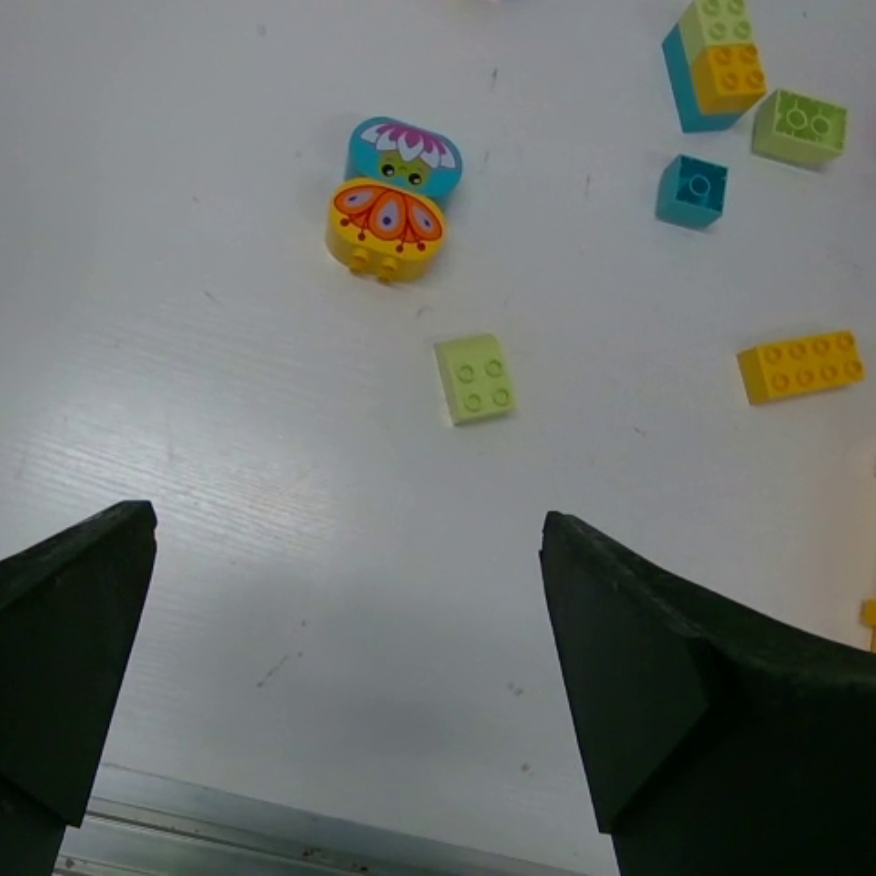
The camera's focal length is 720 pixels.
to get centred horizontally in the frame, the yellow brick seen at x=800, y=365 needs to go left.
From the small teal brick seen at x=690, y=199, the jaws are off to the left as seen in the photo.
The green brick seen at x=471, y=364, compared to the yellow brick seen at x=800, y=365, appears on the left side in the image.
